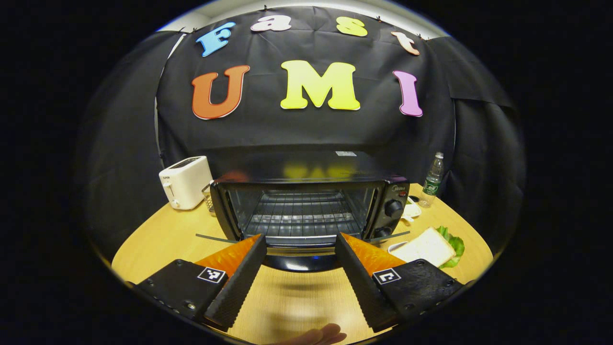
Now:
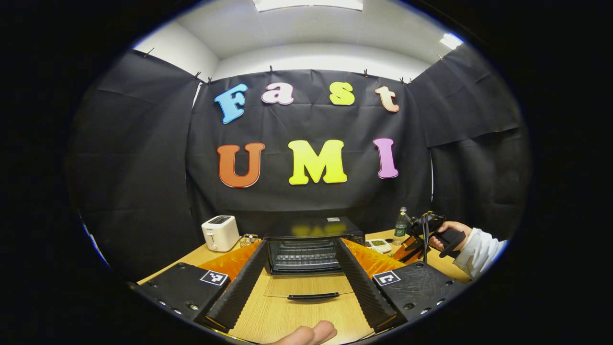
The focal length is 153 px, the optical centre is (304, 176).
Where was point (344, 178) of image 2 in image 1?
[356, 105]
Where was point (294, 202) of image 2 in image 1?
[287, 133]
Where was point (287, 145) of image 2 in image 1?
[279, 65]
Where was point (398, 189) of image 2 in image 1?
[420, 133]
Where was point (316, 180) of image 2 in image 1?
[318, 104]
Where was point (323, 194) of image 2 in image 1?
[327, 124]
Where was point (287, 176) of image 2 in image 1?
[278, 98]
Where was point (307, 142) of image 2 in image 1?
[306, 62]
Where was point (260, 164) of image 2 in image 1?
[242, 87]
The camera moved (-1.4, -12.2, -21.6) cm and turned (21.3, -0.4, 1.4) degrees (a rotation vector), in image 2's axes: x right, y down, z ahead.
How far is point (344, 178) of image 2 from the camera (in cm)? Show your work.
Same point in image 1: (356, 105)
Lens distortion: too large to triangulate
Estimated depth ≈ 84.9 cm
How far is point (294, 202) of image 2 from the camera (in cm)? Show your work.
Same point in image 1: (287, 133)
Lens distortion: too large to triangulate
Estimated depth ≈ 81.2 cm
